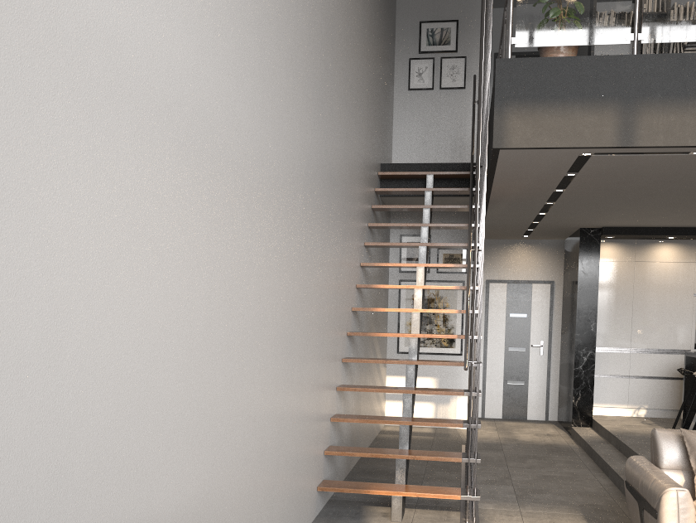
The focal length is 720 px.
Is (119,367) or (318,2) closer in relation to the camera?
(119,367)

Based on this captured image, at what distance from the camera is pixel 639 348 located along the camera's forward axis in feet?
30.6

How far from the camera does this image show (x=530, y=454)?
774 centimetres

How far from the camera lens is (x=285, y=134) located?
4217 millimetres

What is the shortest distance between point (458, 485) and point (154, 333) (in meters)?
4.46

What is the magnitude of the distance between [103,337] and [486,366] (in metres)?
9.10

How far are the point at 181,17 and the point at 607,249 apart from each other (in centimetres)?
789

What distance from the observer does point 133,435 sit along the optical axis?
226 centimetres

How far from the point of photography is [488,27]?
628cm

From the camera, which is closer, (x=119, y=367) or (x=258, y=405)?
(x=119, y=367)

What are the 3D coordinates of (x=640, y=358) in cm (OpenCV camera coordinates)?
(380, 126, 932)

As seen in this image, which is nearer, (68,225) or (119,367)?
(68,225)

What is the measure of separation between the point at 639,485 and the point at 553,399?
654 centimetres

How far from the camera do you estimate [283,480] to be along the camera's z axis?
4156mm

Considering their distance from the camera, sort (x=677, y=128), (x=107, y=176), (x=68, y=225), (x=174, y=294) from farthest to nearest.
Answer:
(x=677, y=128) → (x=174, y=294) → (x=107, y=176) → (x=68, y=225)

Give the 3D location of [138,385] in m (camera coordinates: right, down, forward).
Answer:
(-0.67, 0.40, 2.30)

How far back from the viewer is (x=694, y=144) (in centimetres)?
491

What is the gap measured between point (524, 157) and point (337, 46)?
1666 mm

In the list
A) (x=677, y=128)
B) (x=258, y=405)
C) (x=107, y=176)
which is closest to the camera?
(x=107, y=176)

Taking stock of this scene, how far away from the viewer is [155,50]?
2491 mm

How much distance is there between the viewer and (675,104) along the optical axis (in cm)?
496

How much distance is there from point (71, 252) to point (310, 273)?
2.99 m

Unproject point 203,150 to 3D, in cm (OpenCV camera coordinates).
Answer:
(-56, -43, 292)
